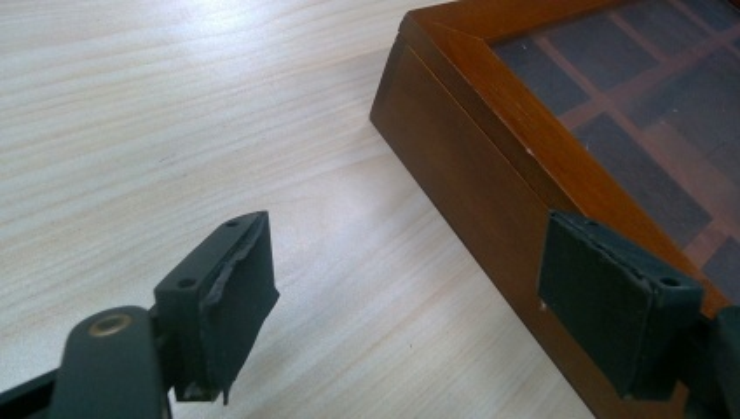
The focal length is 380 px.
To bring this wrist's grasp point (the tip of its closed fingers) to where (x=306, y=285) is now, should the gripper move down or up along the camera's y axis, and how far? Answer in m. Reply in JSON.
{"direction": "down", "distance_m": 0.022}

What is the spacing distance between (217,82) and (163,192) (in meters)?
0.064

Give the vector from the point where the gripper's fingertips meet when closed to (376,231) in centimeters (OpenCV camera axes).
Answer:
(-0.7, 0.2, 5.3)

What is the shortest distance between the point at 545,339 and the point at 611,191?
0.071m

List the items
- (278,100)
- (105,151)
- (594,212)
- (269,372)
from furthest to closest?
(278,100)
(105,151)
(269,372)
(594,212)

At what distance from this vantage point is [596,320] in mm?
73

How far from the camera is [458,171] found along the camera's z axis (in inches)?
6.35

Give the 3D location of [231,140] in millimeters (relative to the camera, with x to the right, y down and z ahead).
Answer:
(-63, -31, 171)

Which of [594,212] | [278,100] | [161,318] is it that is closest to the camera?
[161,318]

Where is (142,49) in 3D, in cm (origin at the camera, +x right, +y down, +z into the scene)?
(-11.1, -7.8, 18.3)

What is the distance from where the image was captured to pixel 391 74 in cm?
17.1

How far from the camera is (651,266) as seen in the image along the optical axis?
0.216 feet

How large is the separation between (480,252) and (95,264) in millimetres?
151

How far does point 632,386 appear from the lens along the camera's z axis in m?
0.064

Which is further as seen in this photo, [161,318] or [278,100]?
[278,100]

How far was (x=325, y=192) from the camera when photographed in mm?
170

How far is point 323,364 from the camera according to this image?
136 mm

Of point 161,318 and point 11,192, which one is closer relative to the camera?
point 161,318

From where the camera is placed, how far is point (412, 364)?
144mm

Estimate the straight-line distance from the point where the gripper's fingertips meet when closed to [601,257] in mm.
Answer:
54

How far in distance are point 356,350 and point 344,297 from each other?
0.066 ft

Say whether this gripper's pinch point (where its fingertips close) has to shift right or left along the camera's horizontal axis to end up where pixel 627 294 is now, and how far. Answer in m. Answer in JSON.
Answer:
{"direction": "right", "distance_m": 0.035}

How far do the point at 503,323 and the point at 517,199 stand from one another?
0.184ft

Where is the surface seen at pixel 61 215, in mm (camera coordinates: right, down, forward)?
(-114, 2, 139)

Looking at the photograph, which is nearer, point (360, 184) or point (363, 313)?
point (363, 313)

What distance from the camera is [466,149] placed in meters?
0.154

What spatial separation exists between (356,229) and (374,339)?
0.152ft
